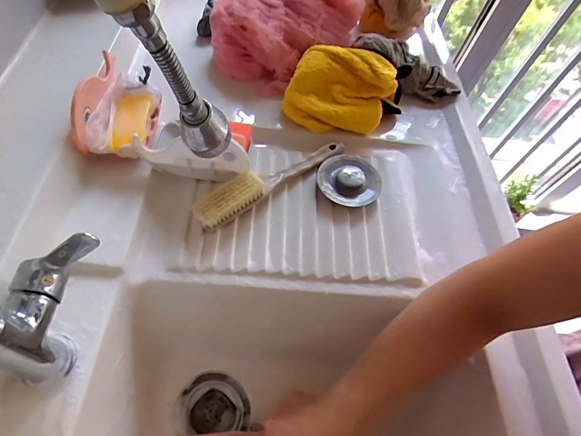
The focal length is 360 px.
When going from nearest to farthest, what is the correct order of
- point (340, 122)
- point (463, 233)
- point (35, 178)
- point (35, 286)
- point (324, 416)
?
point (35, 286), point (35, 178), point (324, 416), point (463, 233), point (340, 122)

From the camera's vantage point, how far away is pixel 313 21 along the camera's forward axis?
550 mm

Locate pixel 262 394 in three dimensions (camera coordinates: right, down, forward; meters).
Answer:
(-0.044, 0.263, 0.534)

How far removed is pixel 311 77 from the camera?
51.2 centimetres

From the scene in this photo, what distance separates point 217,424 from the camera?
0.55m

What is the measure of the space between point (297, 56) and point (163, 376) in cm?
51.5

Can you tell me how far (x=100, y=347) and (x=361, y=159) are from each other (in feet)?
1.29

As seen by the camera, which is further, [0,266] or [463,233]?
[463,233]

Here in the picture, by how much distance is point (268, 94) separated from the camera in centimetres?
56.5

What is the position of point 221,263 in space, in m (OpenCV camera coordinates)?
(-0.084, 0.055, 0.427)

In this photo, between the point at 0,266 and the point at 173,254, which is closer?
the point at 0,266

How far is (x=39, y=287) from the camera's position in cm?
29.0

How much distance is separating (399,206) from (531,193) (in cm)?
124.3

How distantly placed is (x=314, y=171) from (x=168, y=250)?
223 millimetres

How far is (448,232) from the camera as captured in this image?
0.48 metres

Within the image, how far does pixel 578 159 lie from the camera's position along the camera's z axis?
1330 mm

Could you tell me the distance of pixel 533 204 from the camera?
4.892 feet

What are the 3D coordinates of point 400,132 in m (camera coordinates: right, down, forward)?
(0.164, -0.130, 0.564)

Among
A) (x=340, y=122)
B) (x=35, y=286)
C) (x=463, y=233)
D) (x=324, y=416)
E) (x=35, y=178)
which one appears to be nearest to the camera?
(x=35, y=286)

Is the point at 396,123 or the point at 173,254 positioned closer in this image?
the point at 173,254

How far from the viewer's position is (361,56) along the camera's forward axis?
50.5cm

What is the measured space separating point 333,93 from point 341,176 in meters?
0.13

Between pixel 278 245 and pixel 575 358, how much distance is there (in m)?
0.39
